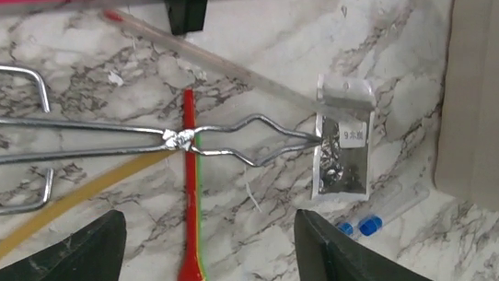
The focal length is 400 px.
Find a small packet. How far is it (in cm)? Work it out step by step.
Location: (342, 170)
Opposite edges: (340, 198), (348, 78)
Apparent size = sqrt((348 - 340)^2 + (198 - 78)^2) = 120 px
Real size ≈ 9.4 cm
Distance from the camera = focal length * real size / apparent size = 400 * 9.4 / 120 = 31.3 cm
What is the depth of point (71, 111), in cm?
21.8
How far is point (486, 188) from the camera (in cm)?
32.8
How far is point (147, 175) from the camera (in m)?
0.243
